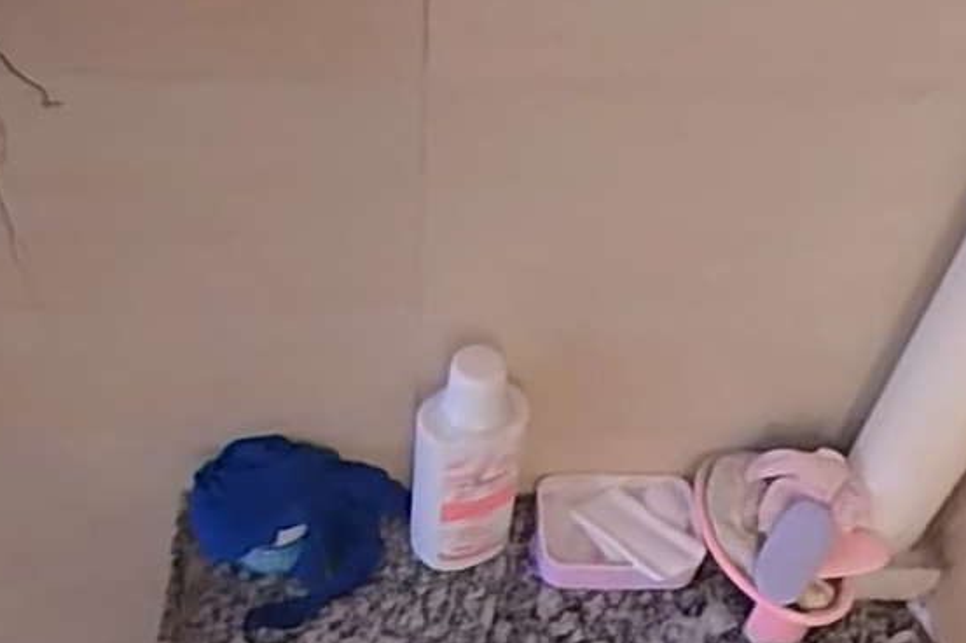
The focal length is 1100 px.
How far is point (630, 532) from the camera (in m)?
0.866
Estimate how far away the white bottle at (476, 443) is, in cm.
80.1
